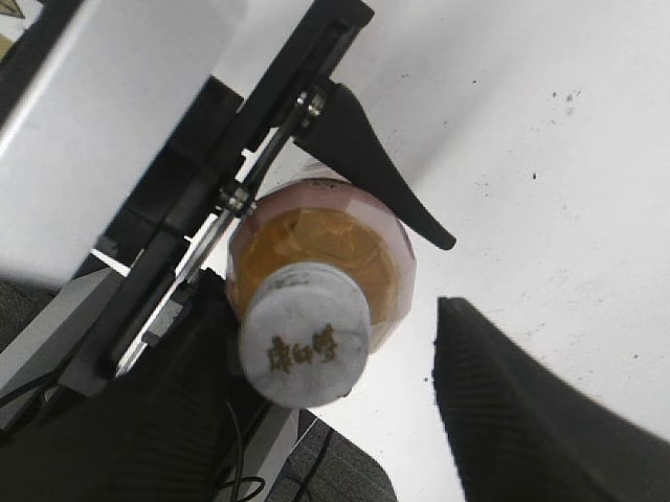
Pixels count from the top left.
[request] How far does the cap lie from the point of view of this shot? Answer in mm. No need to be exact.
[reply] 116
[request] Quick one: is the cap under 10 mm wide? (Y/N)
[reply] N.
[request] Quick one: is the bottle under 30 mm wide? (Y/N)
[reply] N.
